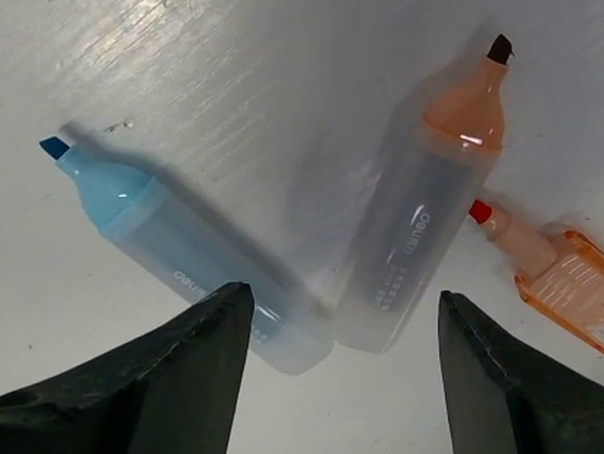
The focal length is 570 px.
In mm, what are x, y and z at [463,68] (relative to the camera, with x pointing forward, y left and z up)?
(143, -42, 41)

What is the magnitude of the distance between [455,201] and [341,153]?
0.034 meters

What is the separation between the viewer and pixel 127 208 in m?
0.160

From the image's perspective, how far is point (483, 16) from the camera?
0.446 feet

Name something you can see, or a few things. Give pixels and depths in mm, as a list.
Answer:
- orange-capped grey highlighter (429, 195): 151 mm
- light blue highlighter (184, 249): 168 mm
- flat orange highlighter (596, 305): 166 mm

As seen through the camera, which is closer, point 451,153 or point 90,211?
point 451,153

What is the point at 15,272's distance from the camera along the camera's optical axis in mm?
190

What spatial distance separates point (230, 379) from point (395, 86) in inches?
3.32

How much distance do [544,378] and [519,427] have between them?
0.052 ft

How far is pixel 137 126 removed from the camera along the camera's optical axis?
15.9 cm

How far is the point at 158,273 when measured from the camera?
173 millimetres

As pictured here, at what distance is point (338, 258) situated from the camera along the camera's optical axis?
0.582 ft

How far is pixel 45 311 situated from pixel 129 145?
0.073 meters

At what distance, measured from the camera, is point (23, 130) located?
0.163 metres

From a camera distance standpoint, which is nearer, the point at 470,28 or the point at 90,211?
the point at 470,28

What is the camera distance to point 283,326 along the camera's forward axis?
0.184m

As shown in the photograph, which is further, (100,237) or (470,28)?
(100,237)

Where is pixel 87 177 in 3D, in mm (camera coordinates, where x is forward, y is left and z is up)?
(159, 57, 13)
